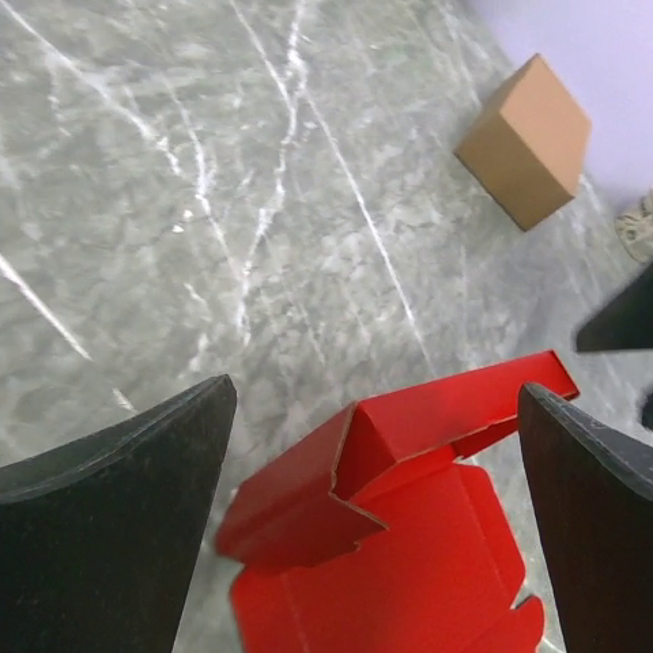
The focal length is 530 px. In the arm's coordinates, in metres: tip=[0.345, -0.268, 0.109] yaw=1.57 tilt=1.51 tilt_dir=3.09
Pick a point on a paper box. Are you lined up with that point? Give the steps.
Paper box: at (376, 547)
Spot straight below the gripper: (341, 412)
Gap right in the picture ≈ 0.071 m
Gap up in the picture ≈ -0.015 m
Picture right, in the arm's axes = (cos(yaw), sin(yaw)) = (cos(1.57), sin(1.57)) = (0.001, 1.000)
Picture up, in the arm's axes = (-sin(yaw), cos(yaw)) = (-1.000, 0.001)
Move = gap right · picture right + gap up · picture up = 0.071 · (0.001, 1.000) + (-0.015) · (-1.000, 0.001) = (0.015, 0.071) m
Target = tip + move = (0.345, -0.268) + (0.015, 0.071) = (0.360, -0.197) m
Length of the move = √(0.015² + 0.071²) = 0.073 m
Lined up (within 0.02 m)? 0.073 ≥ 0.02, so no
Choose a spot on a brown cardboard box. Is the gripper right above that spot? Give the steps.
Brown cardboard box: at (524, 146)
Spot straight below the gripper: (341, 412)
Gap right in the picture ≈ 0.158 m
Gap up in the picture ≈ 0.283 m
Picture right, in the arm's axes = (cos(yaw), sin(yaw)) = (cos(1.57), sin(1.57)) = (0.001, 1.000)
Picture up, in the arm's axes = (-sin(yaw), cos(yaw)) = (-1.000, 0.001)
Move = gap right · picture right + gap up · picture up = 0.158 · (0.001, 1.000) + 0.283 · (-1.000, 0.001) = (-0.283, 0.158) m
Target = tip + move = (0.345, -0.268) + (-0.283, 0.158) = (0.062, -0.110) m
Length of the move = √((-0.283)² + 0.158²) = 0.324 m
Lined up (within 0.02 m)? 0.324 ≥ 0.02, so no
